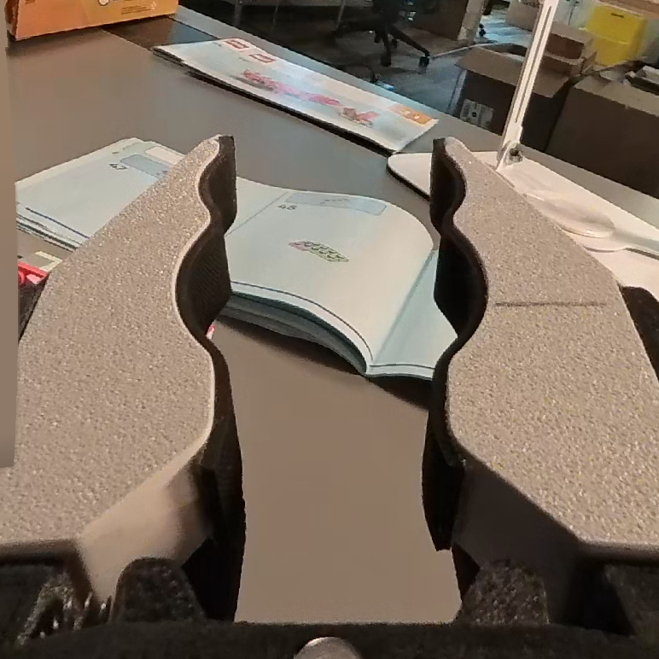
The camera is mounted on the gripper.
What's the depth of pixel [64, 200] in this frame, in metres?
0.328 m

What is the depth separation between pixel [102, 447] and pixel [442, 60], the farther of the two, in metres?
4.445 m

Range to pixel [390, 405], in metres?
0.266 m

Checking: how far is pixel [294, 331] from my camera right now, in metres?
0.278 m

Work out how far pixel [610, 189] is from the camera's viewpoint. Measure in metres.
0.557 m

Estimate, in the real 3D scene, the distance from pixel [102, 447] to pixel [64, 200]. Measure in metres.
0.284 m

